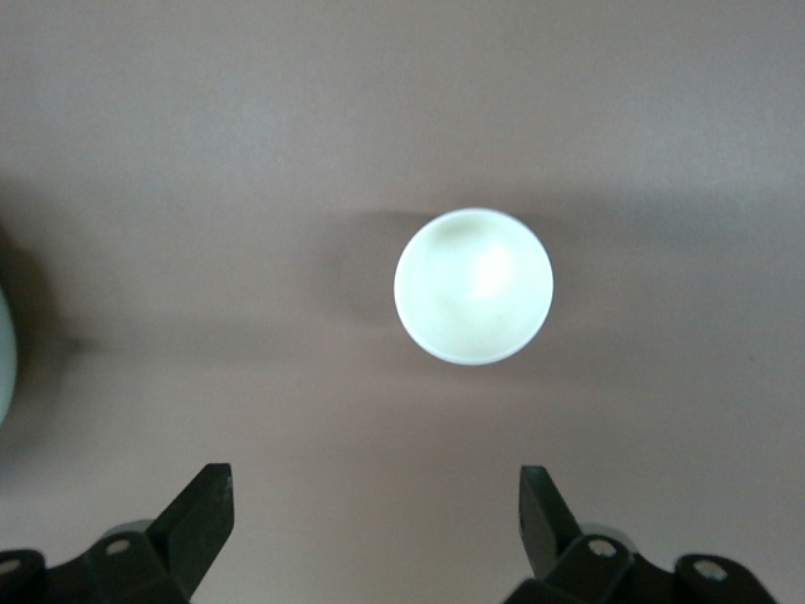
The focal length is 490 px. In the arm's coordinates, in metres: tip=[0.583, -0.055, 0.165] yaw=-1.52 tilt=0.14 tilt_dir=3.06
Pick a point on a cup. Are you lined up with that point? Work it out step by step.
Cup: at (474, 285)
Going straight down, the gripper lands at: (395, 342)
Error right in the picture ≈ 0.051 m
Error up in the picture ≈ 0.042 m
Picture right, in the arm's axes = (cos(yaw), sin(yaw)) = (cos(-1.52), sin(-1.52)) = (0.051, -0.999)
Picture up, in the arm's axes = (-sin(yaw), cos(yaw)) = (0.999, 0.051)
Move = error right × picture right + error up × picture up = 0.051 × (0.051, -0.999) + 0.042 × (0.999, 0.051) = (0.045, -0.049) m
Target = tip + move = (0.583, -0.055) + (0.045, -0.049) = (0.628, -0.104) m
Length of the move = √(0.045² + (-0.049)²) = 0.067 m
Lined up (within 0.02 m)? 0.067 ≥ 0.02, so no
